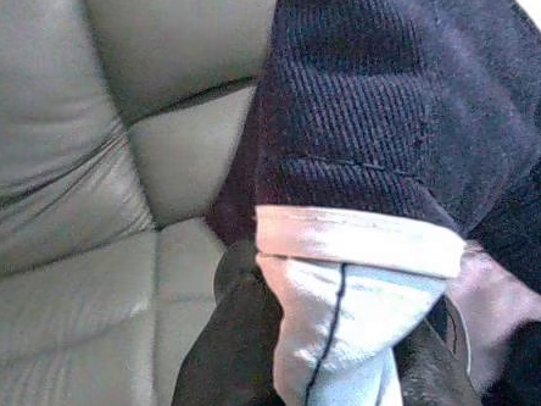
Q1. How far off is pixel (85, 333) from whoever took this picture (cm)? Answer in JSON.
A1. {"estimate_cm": 72.2}

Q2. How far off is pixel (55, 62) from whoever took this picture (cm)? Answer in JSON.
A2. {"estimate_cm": 90.1}

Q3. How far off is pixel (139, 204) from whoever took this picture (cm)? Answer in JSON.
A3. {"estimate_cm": 97.0}

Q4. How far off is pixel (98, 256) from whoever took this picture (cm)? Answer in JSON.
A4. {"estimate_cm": 90.3}

